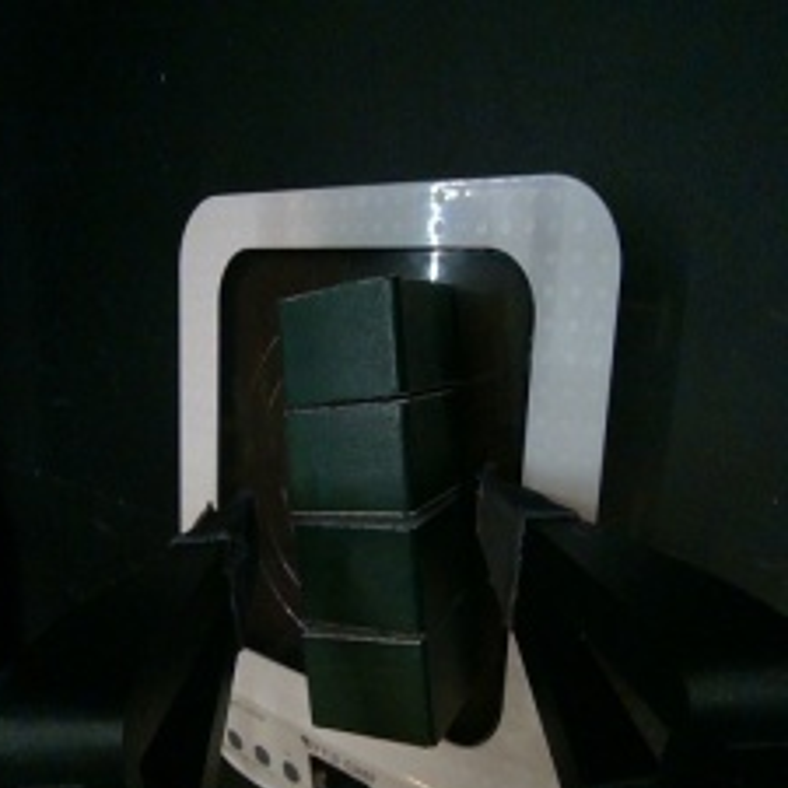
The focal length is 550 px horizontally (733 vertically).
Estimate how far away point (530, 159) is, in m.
0.168
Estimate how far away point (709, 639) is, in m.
0.075
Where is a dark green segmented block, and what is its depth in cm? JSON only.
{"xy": [383, 337], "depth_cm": 13.5}
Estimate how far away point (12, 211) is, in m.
0.324
